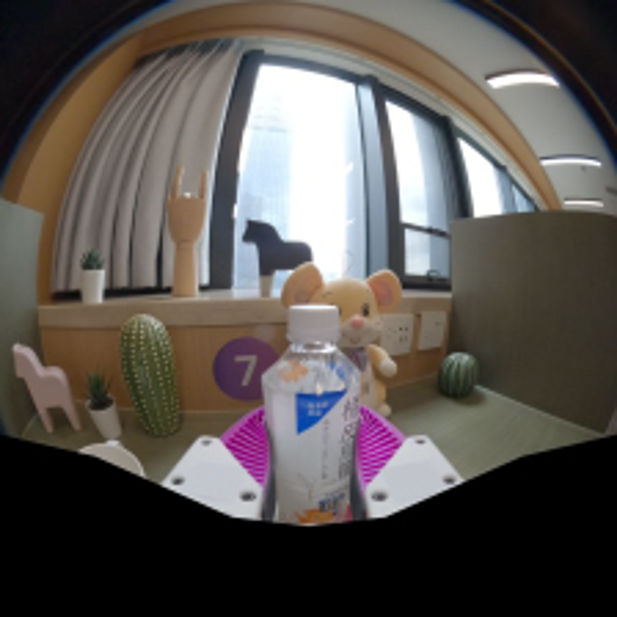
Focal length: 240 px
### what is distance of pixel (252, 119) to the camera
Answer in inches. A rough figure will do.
34 inches

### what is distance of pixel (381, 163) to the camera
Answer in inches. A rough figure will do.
40 inches

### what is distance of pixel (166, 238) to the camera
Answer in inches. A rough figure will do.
23 inches

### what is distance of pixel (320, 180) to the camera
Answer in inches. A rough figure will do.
41 inches

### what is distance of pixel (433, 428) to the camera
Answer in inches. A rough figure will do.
13 inches

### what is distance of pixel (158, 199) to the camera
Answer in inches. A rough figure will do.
21 inches

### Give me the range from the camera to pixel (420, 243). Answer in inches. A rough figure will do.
47 inches

